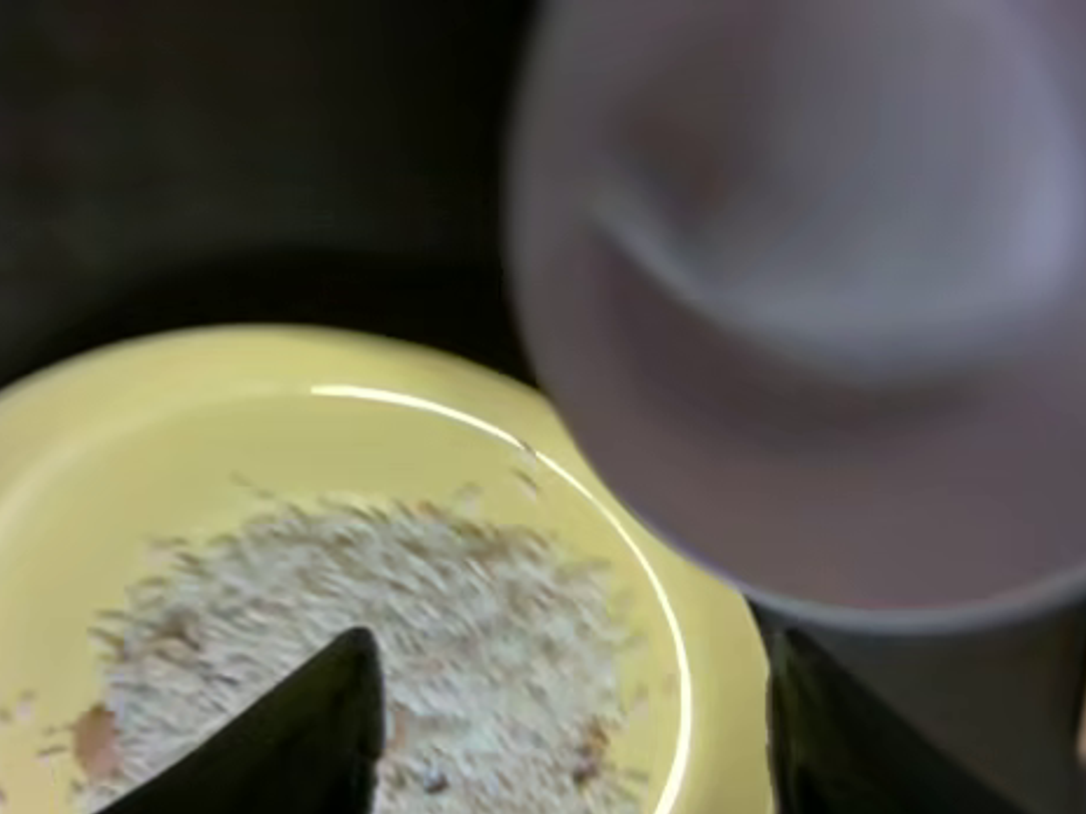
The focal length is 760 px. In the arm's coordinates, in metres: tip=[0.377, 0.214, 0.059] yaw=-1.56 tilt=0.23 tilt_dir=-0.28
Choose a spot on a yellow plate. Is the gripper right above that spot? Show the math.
Yellow plate: at (97, 464)
Where the gripper would land: (547, 530)
Gap right in the image ≈ -0.086 m
Gap up in the image ≈ 0.016 m
Image right, in the arm's axes = (cos(yaw), sin(yaw)) = (cos(-1.56), sin(-1.56)) = (0.011, -1.000)
Image up, in the arm's axes = (-sin(yaw), cos(yaw)) = (1.000, 0.011)
Move = gap right · image right + gap up · image up = -0.086 · (0.011, -1.000) + 0.016 · (1.000, 0.011) = (0.015, 0.086) m
Goal = tip + move = (0.377, 0.214) + (0.015, 0.086) = (0.392, 0.300) m
Distance to move = √(0.015² + 0.086²) = 0.087 m
Lined up (within 0.02 m)? 0.087 ≥ 0.02, so no
